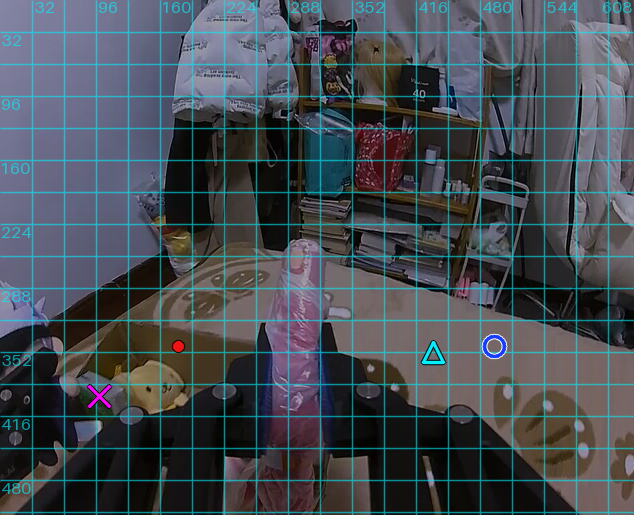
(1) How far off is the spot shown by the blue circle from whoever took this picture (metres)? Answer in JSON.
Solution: {"estimate_m": 0.439}
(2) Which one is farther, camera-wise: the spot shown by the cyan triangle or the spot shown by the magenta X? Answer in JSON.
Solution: {"estimate": "spot shown by the cyan triangle"}
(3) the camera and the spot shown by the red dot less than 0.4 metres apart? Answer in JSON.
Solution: {"estimate": true}
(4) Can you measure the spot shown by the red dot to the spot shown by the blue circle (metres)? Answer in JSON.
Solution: {"estimate_m": 0.477}
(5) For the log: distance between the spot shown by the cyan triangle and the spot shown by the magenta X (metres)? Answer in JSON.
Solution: {"estimate_m": 0.436}
